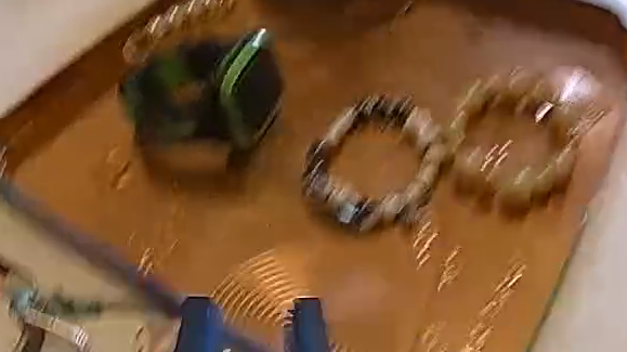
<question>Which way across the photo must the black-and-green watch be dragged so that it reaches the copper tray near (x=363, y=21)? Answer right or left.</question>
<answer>right</answer>
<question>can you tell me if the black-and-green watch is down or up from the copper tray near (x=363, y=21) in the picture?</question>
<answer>down</answer>
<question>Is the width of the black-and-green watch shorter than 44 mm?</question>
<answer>No</answer>
